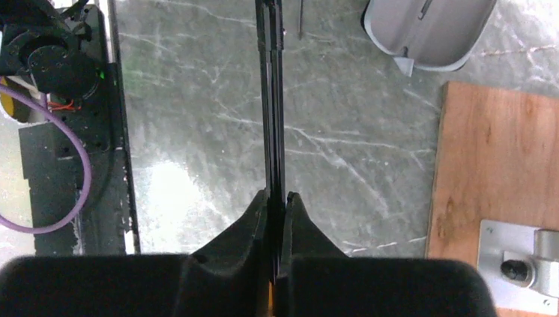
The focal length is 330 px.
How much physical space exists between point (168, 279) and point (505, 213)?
0.464 meters

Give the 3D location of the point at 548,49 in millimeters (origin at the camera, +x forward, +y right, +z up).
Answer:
(426, 369, 149)

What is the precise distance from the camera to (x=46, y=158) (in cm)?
41.7

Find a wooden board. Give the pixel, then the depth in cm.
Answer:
[509, 166], 39.6 cm

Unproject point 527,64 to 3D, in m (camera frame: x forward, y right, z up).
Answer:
(0.424, 0.339, 0.128)

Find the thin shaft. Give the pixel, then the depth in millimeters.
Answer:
(270,91), 101 millimeters

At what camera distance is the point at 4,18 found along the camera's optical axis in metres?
0.280

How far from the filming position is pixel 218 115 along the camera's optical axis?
42.6 centimetres

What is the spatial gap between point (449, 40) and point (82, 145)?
475 millimetres

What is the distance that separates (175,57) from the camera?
0.436 metres

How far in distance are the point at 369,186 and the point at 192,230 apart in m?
0.228

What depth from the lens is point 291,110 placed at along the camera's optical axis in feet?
1.392

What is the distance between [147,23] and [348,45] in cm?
27.2

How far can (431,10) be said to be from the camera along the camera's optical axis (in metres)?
0.425

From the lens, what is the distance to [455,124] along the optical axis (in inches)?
16.00

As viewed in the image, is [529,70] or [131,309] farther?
[529,70]

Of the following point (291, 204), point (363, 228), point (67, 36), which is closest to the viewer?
point (291, 204)

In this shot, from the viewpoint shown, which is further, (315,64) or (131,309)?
(315,64)

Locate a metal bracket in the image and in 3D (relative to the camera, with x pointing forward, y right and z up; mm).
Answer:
(539, 267), at (327, 273, -115)

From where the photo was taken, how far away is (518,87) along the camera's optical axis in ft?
1.380
